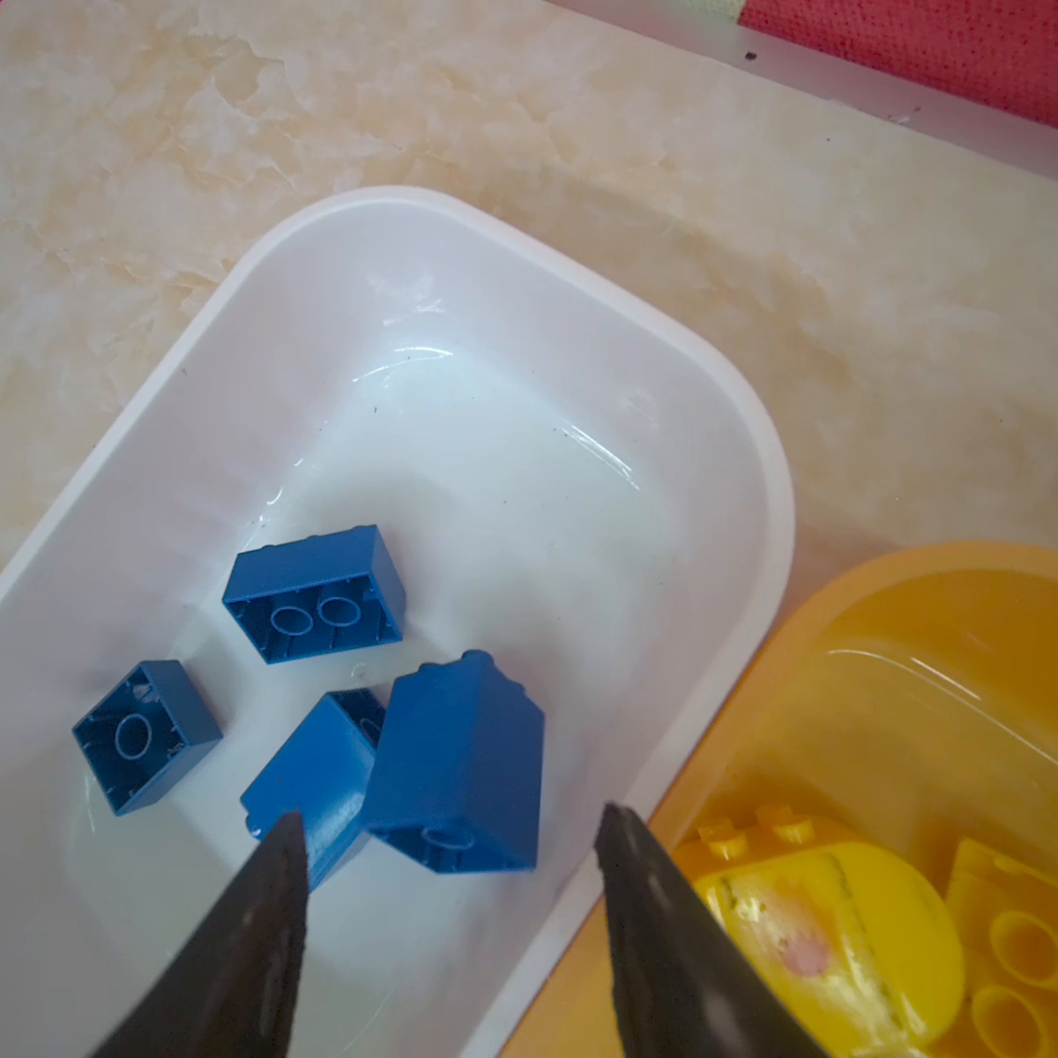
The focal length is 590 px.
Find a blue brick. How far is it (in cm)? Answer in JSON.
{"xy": [312, 597], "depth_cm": 18.7}
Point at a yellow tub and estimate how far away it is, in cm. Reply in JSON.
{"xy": [994, 696], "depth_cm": 16.0}
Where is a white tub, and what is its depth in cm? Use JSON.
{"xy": [412, 376], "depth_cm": 22.1}
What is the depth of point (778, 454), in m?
0.13
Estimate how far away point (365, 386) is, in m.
0.22
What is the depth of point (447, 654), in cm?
19.7
